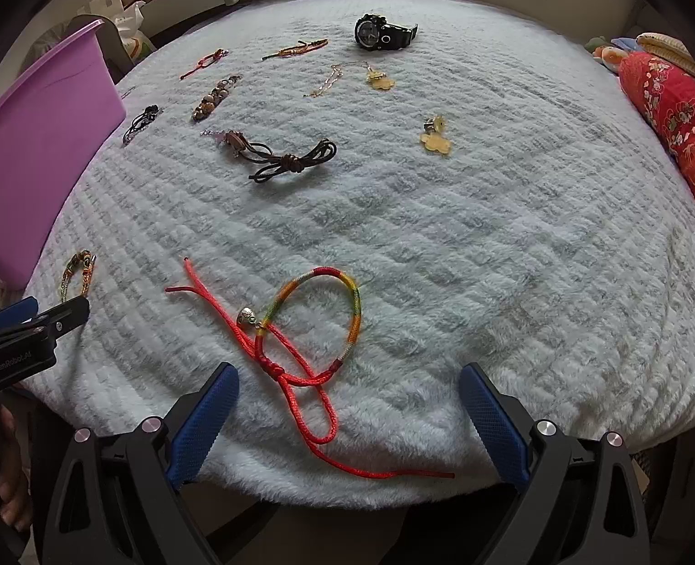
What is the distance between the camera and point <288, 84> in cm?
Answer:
21.2
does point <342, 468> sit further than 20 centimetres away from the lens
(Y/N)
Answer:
N.
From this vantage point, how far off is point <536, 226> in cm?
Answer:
13.1
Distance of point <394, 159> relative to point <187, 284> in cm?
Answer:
13.6
